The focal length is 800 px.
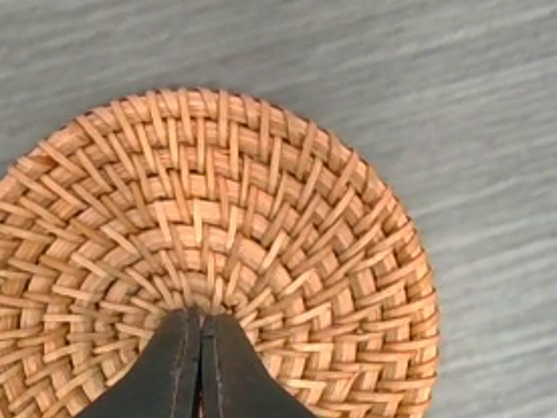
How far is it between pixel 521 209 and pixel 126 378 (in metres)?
0.094

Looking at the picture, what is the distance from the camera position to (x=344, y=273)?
0.147 m

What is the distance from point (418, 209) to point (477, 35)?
36mm

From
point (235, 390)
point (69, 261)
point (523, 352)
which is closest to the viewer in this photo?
point (235, 390)

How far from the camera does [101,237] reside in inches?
5.72

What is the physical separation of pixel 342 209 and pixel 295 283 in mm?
16

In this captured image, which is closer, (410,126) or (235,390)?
(235,390)

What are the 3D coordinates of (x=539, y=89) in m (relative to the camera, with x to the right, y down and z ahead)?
(0.052, -0.024, 0.164)

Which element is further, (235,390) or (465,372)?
(465,372)

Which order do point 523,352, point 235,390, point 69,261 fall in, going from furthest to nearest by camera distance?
point 523,352
point 69,261
point 235,390

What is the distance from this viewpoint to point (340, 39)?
159mm

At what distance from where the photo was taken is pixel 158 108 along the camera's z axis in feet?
0.481

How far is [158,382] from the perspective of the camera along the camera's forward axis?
0.335 ft

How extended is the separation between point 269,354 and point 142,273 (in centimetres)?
2.8

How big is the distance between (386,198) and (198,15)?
2.02 inches

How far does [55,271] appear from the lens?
145mm

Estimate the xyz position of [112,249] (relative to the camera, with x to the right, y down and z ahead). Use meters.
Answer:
(-0.031, 0.008, 0.145)

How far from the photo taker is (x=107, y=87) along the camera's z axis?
154 millimetres

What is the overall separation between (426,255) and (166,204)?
54mm

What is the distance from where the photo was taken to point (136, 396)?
0.097 meters

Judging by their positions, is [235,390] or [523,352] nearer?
[235,390]

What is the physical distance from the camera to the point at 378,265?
14.7 centimetres

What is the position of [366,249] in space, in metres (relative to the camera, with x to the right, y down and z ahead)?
(0.016, 0.007, 0.147)
